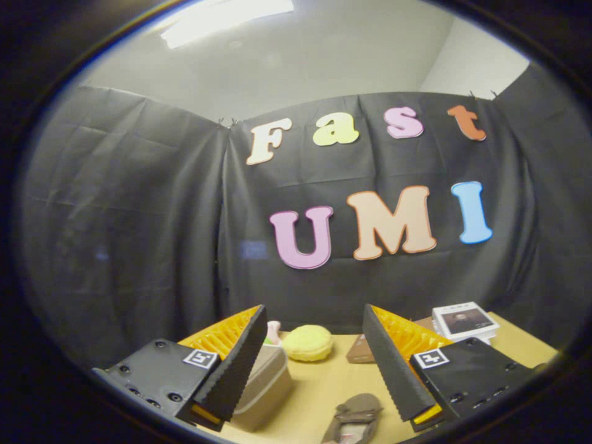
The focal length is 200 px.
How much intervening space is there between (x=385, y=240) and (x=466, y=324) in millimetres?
514

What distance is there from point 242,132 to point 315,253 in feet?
3.20

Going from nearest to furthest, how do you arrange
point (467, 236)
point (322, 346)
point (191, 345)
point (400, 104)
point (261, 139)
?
1. point (191, 345)
2. point (322, 346)
3. point (467, 236)
4. point (400, 104)
5. point (261, 139)

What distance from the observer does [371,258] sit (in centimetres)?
79.7

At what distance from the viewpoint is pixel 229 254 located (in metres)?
1.00

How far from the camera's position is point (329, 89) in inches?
43.87

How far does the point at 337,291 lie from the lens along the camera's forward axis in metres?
0.84

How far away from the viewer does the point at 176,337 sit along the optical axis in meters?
0.70

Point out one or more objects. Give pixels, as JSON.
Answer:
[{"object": "wooden table", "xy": [317, 385]}, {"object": "translucent beige storage box", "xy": [265, 385]}, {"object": "grey-brown flat shoe", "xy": [354, 416]}]

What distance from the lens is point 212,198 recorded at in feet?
3.35

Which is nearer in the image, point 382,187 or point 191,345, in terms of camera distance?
point 191,345

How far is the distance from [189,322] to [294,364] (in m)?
0.63

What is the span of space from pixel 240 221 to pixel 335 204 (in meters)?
0.51

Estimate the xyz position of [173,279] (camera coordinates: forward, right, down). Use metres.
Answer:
(0.783, -0.580, 0.290)

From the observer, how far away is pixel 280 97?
1.20 m

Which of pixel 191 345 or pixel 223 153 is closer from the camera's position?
pixel 191 345

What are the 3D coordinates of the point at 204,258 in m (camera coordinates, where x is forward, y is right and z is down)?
(0.938, -0.469, 0.205)

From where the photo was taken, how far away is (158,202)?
2.539 feet
